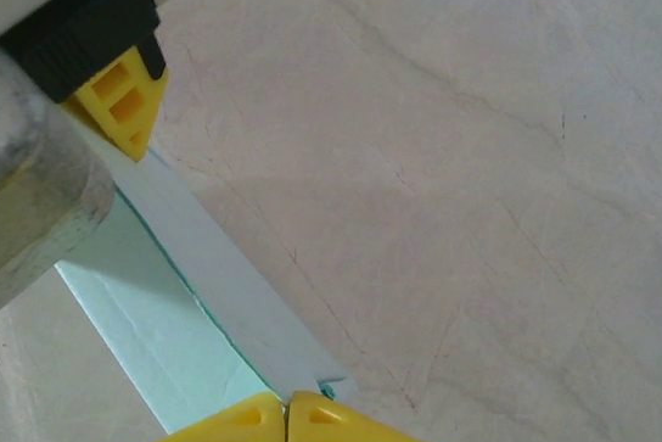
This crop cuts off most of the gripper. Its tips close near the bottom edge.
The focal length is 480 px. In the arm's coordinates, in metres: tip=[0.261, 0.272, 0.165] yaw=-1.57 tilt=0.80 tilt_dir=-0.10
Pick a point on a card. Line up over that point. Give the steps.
Card: pixel (188, 348)
Spot straight below the gripper: (256, 412)
Offset right in the image ≈ -0.023 m
Offset up in the image ≈ 0.018 m
Image right, in the arm's axes = (cos(yaw), sin(yaw)) = (cos(-1.57), sin(-1.57)) = (0.001, -1.000)
Image up, in the arm's axes = (-sin(yaw), cos(yaw)) = (1.000, 0.001)
Move = offset right × image right + offset up × image up = -0.023 × (0.001, -1.000) + 0.018 × (1.000, 0.001) = (0.018, 0.023) m
Goal = tip + move = (0.261, 0.272) + (0.018, 0.023) = (0.279, 0.295) m
Length of the move = √(0.018² + 0.023²) = 0.029 m
Already lined up (within 0.02 m)? 0.029 ≥ 0.02, so no
